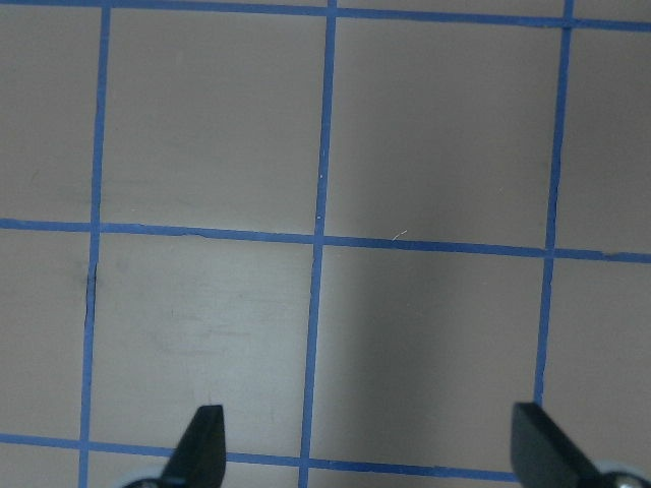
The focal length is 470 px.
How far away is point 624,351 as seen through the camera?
19.30 inches

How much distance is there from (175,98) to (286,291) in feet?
0.778

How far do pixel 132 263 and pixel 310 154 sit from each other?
22.4 centimetres

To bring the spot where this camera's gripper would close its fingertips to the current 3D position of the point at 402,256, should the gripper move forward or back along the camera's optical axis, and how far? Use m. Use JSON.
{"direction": "forward", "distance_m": 0.335}

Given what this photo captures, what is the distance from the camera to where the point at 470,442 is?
1.631ft

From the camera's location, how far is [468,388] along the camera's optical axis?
496 millimetres

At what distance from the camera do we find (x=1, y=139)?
507mm

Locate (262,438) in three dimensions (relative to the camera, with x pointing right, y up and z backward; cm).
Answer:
(-7.2, -21.0, -50.5)

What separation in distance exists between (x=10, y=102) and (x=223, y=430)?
0.521 meters

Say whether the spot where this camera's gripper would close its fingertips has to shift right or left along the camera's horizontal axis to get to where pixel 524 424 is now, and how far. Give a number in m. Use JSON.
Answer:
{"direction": "right", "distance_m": 0.045}

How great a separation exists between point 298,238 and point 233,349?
13.8 cm

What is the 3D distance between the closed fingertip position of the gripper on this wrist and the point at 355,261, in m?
0.339

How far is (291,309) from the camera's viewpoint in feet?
1.643

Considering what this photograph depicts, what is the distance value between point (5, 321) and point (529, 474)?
0.559m

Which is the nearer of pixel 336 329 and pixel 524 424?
pixel 524 424

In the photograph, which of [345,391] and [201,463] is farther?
[345,391]

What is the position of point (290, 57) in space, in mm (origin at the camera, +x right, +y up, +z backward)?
(-42, 196, -495)

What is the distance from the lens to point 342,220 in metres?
0.497

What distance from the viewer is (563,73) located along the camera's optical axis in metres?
0.486

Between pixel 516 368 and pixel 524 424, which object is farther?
pixel 516 368

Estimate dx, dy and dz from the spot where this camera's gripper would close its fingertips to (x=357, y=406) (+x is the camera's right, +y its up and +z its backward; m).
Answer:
(0.017, -0.115, -0.340)

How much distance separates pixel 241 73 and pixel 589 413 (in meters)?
0.512

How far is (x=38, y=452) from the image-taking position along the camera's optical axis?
51.3 cm

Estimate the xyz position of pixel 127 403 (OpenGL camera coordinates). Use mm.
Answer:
(-219, -173, -509)

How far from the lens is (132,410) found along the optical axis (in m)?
0.509
